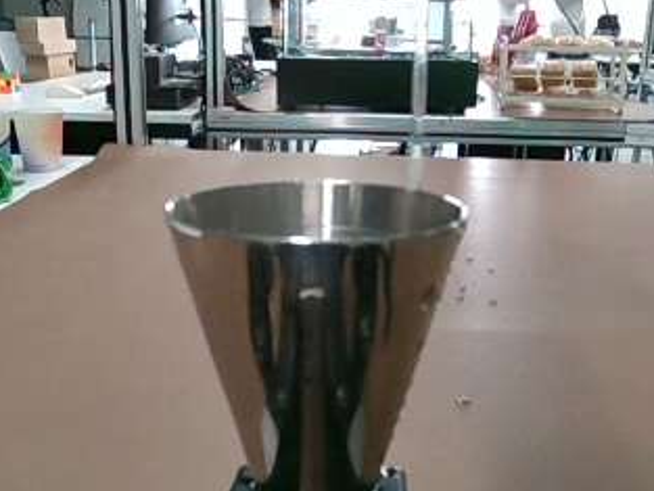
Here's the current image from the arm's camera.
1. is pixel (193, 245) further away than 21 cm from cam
no
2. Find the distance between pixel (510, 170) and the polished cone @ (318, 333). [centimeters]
about 113.9 cm
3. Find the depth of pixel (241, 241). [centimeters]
about 11.0 cm
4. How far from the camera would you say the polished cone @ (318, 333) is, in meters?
about 0.113 m
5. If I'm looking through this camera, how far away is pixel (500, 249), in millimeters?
about 792 mm
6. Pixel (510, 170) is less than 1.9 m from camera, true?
yes
